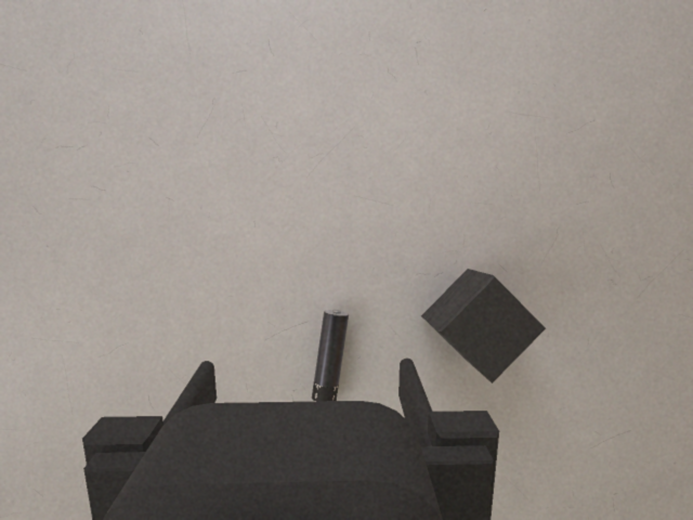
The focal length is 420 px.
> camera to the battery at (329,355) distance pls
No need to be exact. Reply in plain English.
About 23 cm from the camera.
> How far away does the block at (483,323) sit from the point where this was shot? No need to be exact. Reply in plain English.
Its depth is about 21 cm.
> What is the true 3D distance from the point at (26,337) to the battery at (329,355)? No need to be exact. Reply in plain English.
Estimated: 17 cm.
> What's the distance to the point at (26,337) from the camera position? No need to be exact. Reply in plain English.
23 cm or so.
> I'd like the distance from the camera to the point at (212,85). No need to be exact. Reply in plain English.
Maybe 23 cm.
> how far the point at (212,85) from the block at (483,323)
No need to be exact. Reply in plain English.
I get 19 cm.
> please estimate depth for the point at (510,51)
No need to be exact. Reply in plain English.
Around 24 cm.
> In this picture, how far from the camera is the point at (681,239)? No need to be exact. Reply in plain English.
Estimated at 25 cm.
